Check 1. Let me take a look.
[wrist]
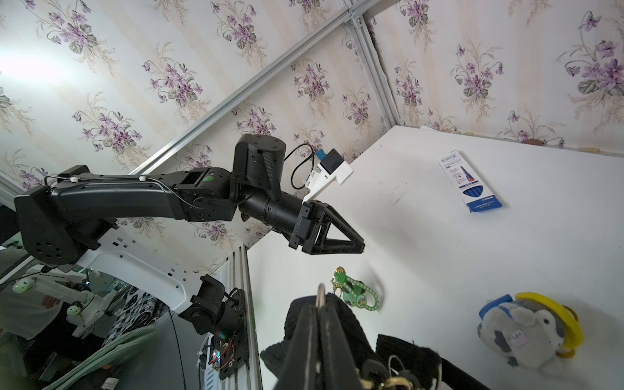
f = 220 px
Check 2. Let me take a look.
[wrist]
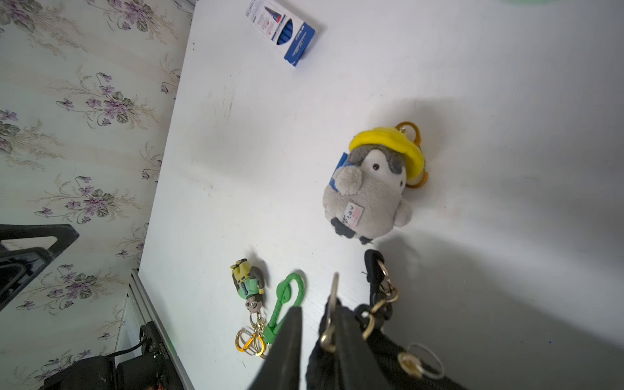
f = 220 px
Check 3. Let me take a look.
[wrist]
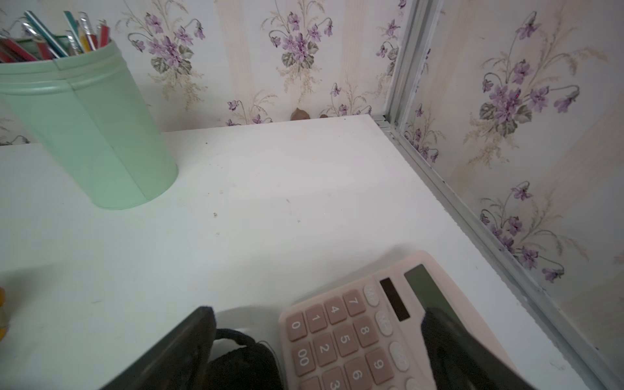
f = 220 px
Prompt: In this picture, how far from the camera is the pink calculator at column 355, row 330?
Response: Maybe 17.4 cm.

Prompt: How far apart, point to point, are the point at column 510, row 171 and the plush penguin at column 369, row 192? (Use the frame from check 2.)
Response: roughly 9.5 cm

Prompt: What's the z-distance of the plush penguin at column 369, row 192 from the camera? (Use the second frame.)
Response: Roughly 14.0 cm from the viewpoint.

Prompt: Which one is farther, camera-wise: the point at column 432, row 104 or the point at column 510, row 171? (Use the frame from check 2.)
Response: Probably the point at column 432, row 104.

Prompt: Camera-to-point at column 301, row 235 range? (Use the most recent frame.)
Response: Depth: 25.5 cm.

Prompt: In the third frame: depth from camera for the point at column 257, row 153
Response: Maybe 35.9 cm.

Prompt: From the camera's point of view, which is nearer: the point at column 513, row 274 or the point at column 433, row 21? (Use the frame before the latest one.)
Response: Closer: the point at column 513, row 274

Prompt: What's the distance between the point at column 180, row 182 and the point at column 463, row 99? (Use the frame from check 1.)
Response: I'd say 66.4 cm.

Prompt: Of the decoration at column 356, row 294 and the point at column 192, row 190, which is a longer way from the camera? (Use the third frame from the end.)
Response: Looks like the decoration at column 356, row 294.

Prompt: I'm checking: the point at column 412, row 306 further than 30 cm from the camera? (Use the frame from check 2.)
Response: no

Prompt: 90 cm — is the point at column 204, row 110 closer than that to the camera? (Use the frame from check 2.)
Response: yes

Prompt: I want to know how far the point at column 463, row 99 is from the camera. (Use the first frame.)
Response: I'd say 56.3 cm.

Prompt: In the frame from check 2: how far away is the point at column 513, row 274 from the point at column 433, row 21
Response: About 19.1 cm.

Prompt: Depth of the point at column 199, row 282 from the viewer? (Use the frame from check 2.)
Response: About 38.7 cm from the camera.

